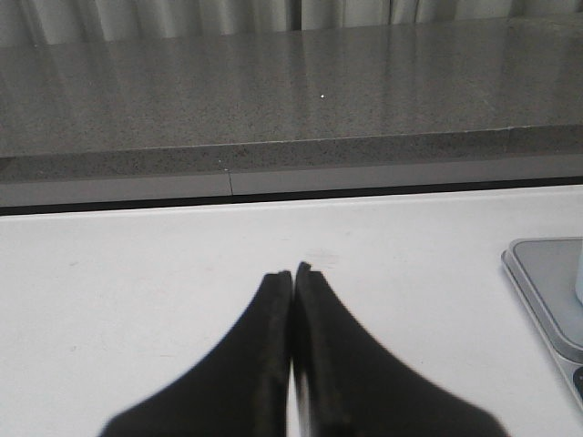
### If I'm looking through this camera, how far away is point x=124, y=371? Answer in millimetres. No need to be exact. Return JSON.
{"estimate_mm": 414}

### Where along the depth axis is point x=526, y=85, counting from the camera? Answer in millimetres. No need to be exact. Return JSON.
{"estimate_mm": 695}

### What distance is point x=161, y=239 from the camera at? Answer in millimetres. No need to be exact. Return JSON.
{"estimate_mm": 577}

### What is the distance between the camera and point x=128, y=309? Answer in millimetres. No need to be exact. Return JSON.
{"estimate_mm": 479}

### Quick one: depth of point x=166, y=91? Answer in millimetres. No need to be exact. Return JSON.
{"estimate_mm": 778}

### Give me the range from the camera to point x=214, y=159. Answer in millimetres. No need to be exact. Return JSON.
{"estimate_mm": 598}

